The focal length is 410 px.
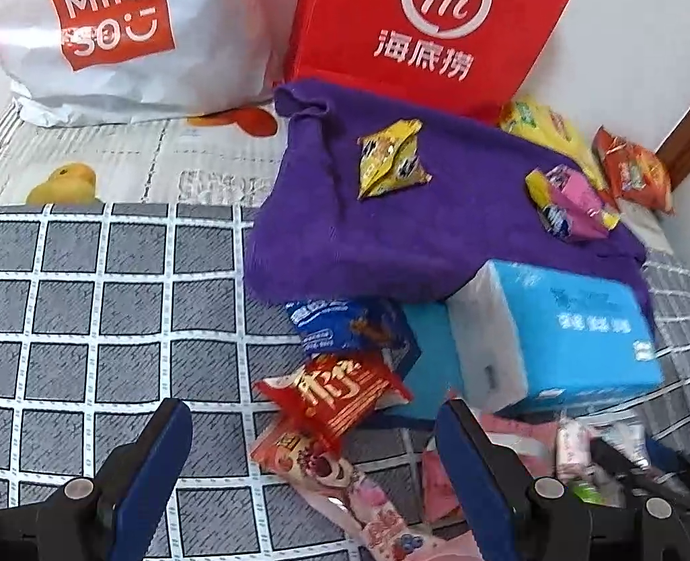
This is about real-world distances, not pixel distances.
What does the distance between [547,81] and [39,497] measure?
667 mm

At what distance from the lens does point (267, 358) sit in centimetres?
22.3

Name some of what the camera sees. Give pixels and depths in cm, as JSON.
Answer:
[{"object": "pink-yellow snack", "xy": [570, 201], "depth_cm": 33.9}, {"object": "long pink packet", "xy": [389, 524], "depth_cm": 17.2}, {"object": "purple cloth", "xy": [422, 234], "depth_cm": 31.2}, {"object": "red packet", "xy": [335, 389], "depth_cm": 19.9}, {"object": "yellow snack", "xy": [389, 160], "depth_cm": 29.2}]

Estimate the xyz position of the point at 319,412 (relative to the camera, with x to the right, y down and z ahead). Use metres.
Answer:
(-0.012, 0.063, 0.190)

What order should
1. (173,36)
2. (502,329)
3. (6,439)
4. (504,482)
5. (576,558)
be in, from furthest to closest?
(173,36), (502,329), (6,439), (504,482), (576,558)

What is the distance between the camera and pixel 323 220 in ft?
0.789

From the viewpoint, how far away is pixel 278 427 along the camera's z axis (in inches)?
7.42

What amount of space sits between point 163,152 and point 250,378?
0.197 meters

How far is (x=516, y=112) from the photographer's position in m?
0.431

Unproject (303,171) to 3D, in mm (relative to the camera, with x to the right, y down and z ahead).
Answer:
(-26, -70, 260)

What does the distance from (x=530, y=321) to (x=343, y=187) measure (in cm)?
17.3

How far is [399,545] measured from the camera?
0.167m

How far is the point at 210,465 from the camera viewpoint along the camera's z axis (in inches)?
6.99

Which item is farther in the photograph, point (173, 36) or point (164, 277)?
point (173, 36)

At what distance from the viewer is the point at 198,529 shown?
0.157 meters

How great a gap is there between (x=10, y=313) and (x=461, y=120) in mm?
418

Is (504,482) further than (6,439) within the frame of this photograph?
No

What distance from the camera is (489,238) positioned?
33.7 centimetres
